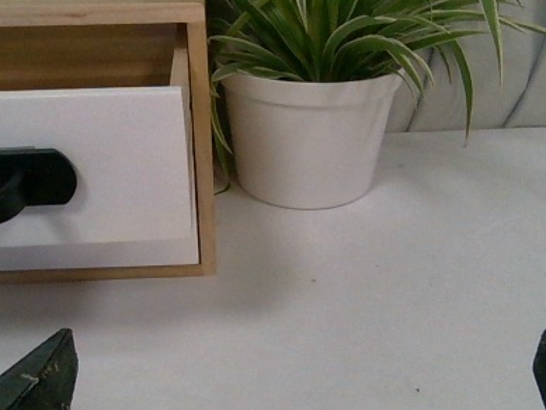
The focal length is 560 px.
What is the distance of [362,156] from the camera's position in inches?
20.37

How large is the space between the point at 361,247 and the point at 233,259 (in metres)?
0.11

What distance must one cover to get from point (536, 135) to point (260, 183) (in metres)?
0.37

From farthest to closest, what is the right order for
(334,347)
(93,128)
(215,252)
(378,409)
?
(215,252) > (334,347) > (378,409) > (93,128)

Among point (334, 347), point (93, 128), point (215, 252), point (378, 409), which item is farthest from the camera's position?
point (215, 252)

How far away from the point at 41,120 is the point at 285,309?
0.759 feet

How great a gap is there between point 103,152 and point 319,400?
197 mm

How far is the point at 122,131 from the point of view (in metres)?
0.25

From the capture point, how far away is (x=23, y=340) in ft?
1.22

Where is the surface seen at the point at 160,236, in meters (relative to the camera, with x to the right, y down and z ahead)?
(-0.056, 0.016, 0.275)

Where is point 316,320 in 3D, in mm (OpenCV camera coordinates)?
(31, 83, 399)

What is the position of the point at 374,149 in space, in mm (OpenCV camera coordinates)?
(94, -52, 528)

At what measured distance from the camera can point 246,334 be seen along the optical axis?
38.4 centimetres

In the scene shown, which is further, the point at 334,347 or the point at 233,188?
the point at 233,188

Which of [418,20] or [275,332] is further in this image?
[418,20]

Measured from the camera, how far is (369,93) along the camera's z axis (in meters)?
0.47

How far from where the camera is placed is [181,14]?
33.3 centimetres

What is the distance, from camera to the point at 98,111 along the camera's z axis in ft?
0.79

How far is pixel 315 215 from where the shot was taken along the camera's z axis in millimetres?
524

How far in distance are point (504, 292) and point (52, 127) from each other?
1.148 feet

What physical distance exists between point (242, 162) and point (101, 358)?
0.786 ft

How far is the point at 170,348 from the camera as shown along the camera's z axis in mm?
370
